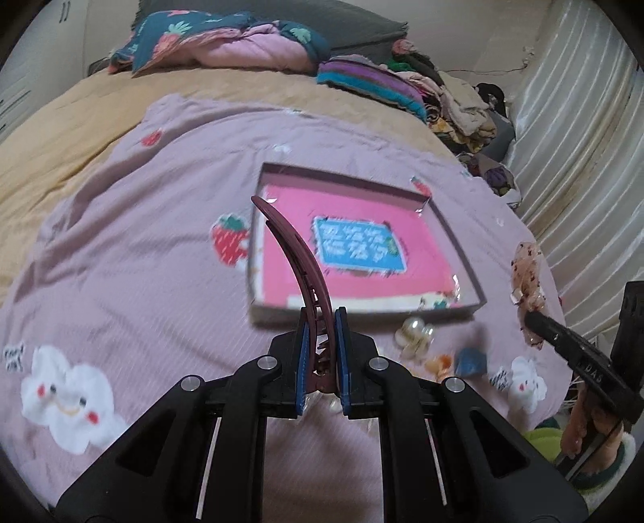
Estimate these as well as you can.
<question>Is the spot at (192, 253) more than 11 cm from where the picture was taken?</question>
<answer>Yep.</answer>
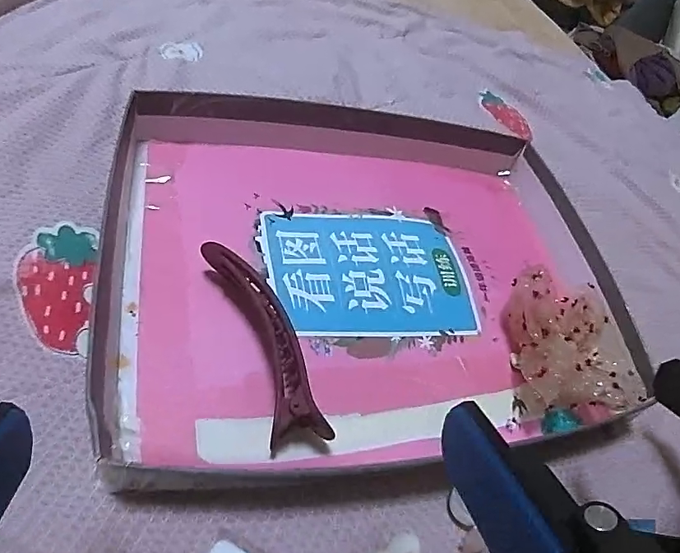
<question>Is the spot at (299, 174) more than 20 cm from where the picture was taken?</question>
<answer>Yep.</answer>
